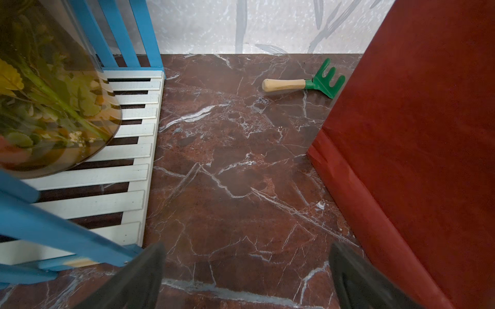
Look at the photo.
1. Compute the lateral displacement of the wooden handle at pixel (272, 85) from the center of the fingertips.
Right 4.8 cm.
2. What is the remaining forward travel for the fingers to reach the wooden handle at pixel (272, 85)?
27.5 cm.
